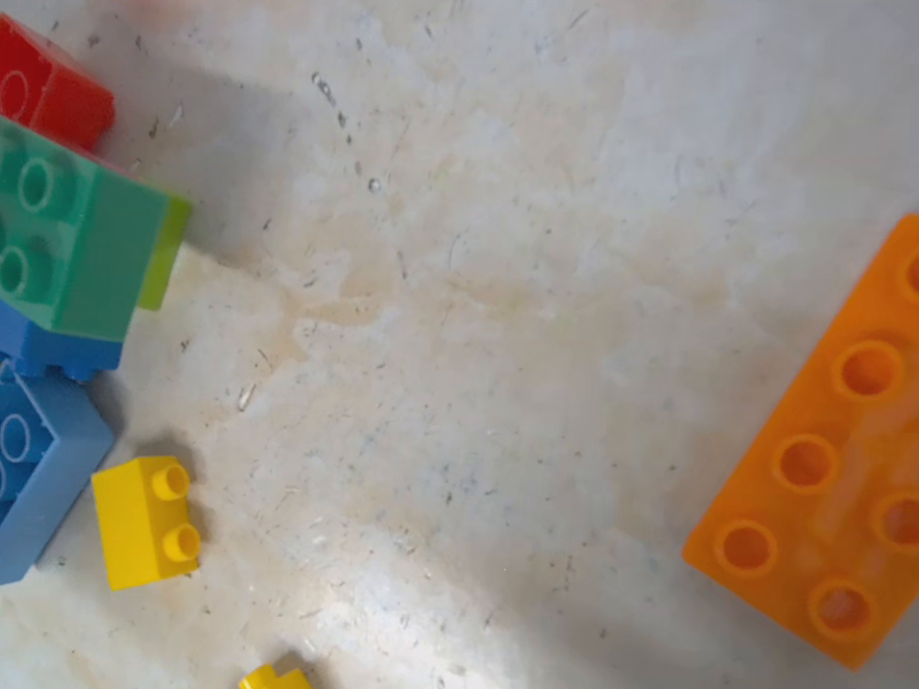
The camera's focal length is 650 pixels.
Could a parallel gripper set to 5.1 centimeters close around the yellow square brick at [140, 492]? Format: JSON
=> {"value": true}
